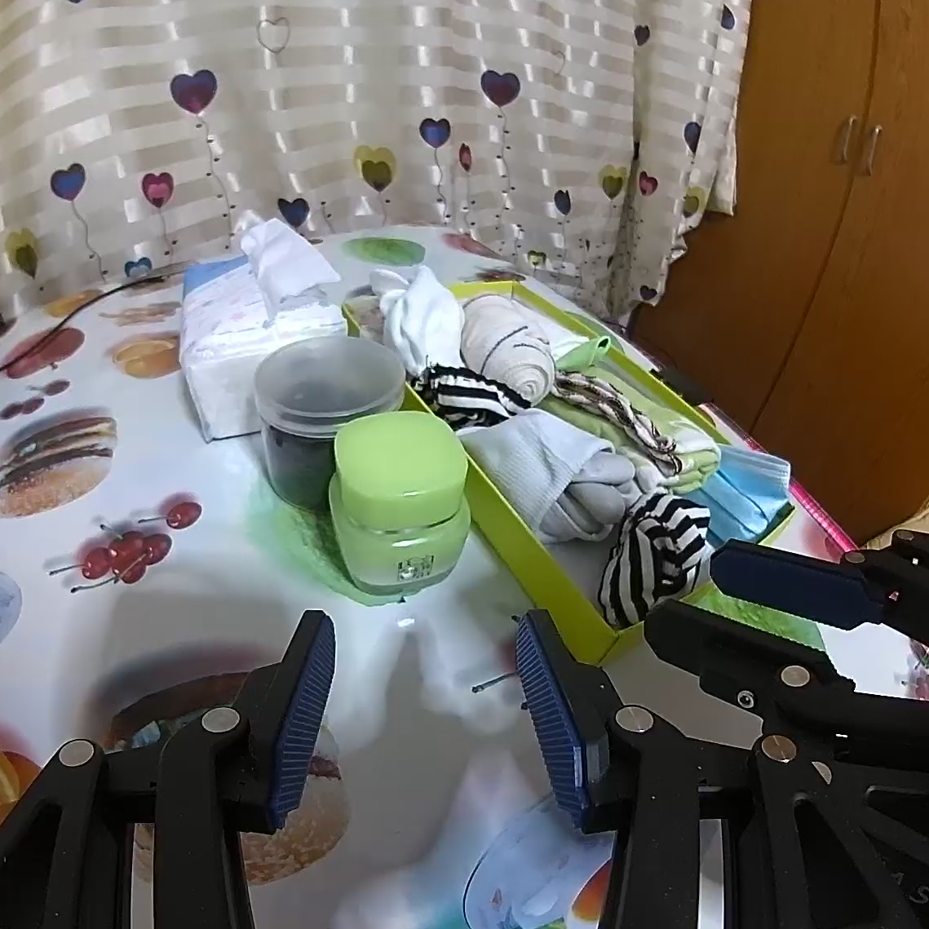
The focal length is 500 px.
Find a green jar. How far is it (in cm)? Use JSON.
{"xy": [399, 507], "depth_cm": 17.2}
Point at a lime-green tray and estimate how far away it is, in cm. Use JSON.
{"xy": [539, 573], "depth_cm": 19.6}
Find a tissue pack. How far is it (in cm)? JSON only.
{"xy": [231, 330], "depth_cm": 23.3}
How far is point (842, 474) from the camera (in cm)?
71.1
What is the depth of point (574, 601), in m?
0.18
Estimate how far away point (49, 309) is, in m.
0.41
